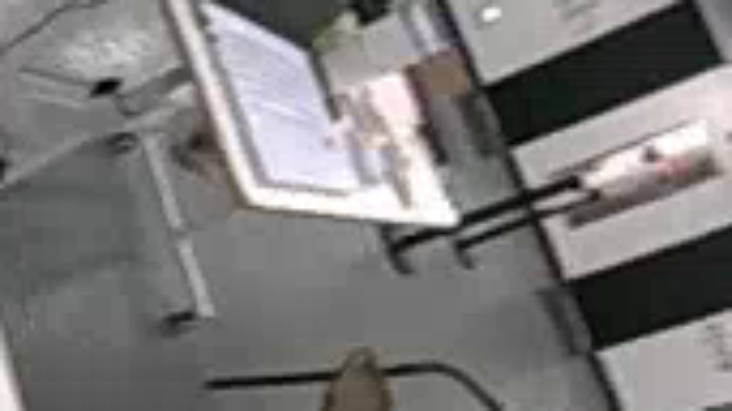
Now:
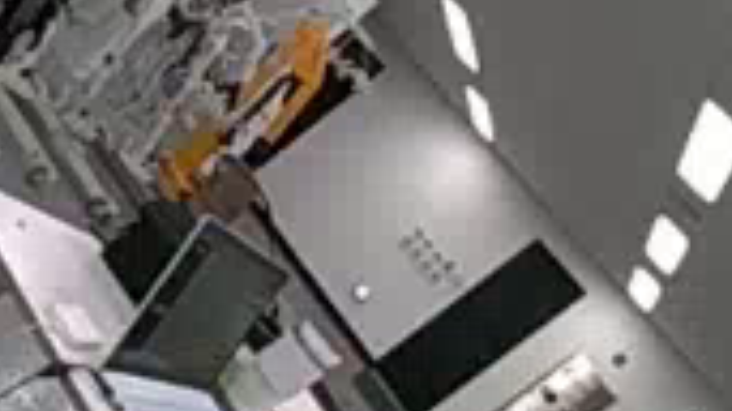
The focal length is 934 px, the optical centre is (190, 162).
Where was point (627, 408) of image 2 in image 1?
[728, 184]
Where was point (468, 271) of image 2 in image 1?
[608, 15]
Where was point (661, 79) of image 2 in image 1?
out of view
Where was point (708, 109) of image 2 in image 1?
out of view
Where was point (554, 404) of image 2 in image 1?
[654, 164]
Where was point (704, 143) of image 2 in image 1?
out of view
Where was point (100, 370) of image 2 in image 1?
out of view
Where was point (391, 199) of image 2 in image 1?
out of view
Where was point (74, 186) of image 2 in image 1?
out of view
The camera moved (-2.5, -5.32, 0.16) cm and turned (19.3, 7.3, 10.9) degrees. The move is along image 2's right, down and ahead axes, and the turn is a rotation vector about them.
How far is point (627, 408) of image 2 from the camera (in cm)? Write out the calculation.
Same point in image 1: (728, 184)
Lens distortion: small
With the camera's turn undone = (728, 184) rotated by (-19.3, -7.3, -10.9) degrees = (625, 407)
Disparity in x = 625 − 627 = -2 px, too small to triangulate
Depth ≈ 801.5 cm
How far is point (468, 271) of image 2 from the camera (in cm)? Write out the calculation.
Same point in image 1: (608, 15)
Lens distortion: small
With the camera's turn undone = (608, 15) rotated by (-19.3, -7.3, -10.9) degrees = (465, 269)
Disparity in x = 465 − 468 = -3 px, too small to triangulate
Depth ≈ 822.8 cm
